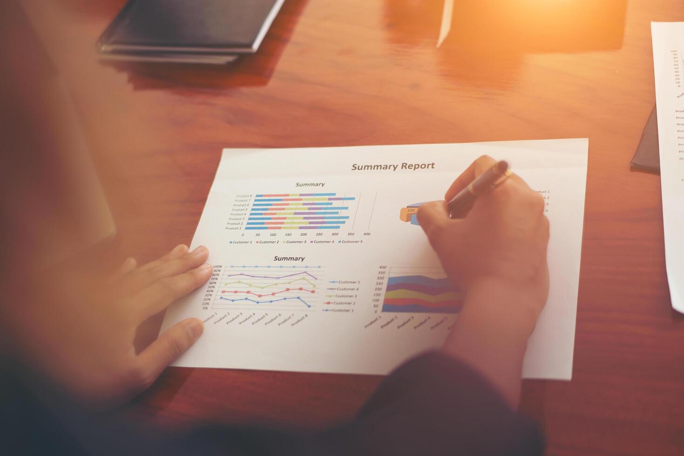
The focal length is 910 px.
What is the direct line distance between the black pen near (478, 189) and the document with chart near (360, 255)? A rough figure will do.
Just about 0.10m.
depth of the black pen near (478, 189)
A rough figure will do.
The camera is 0.64m from the black pen near (478, 189).
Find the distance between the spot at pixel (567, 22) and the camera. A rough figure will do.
The depth is 0.81m.
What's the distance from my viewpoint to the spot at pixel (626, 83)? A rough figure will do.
Depth: 0.75m.
